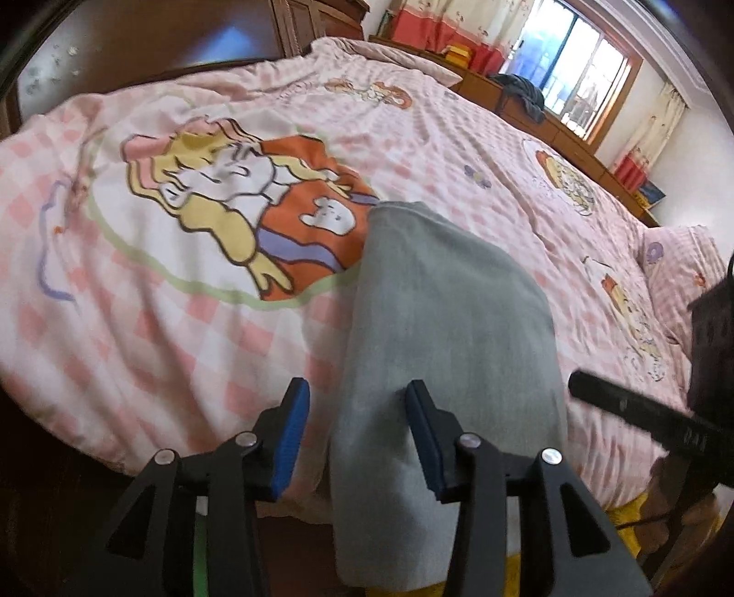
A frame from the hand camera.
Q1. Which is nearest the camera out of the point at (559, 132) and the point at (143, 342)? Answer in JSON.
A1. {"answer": "point at (143, 342)"}

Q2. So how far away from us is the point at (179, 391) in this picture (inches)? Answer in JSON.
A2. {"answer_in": 5}

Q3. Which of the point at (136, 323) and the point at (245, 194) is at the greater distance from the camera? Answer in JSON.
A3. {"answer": "point at (245, 194)"}

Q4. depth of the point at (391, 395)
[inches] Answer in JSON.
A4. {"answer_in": 5}

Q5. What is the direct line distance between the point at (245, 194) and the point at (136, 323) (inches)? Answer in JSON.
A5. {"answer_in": 5}

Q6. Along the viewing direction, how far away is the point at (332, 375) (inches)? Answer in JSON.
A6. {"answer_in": 6}

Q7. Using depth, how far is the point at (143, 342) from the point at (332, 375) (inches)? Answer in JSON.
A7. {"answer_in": 4}

